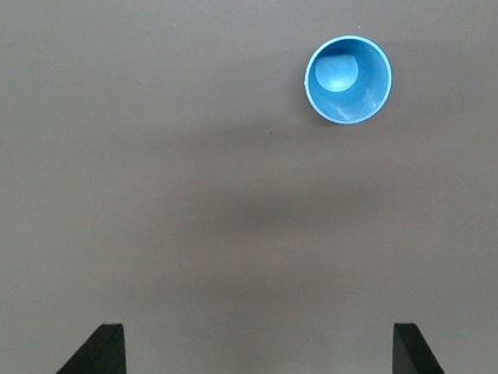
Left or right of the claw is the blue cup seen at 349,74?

right

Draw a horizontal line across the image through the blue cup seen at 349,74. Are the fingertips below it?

yes

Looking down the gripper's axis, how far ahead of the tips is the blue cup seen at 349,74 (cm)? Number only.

36

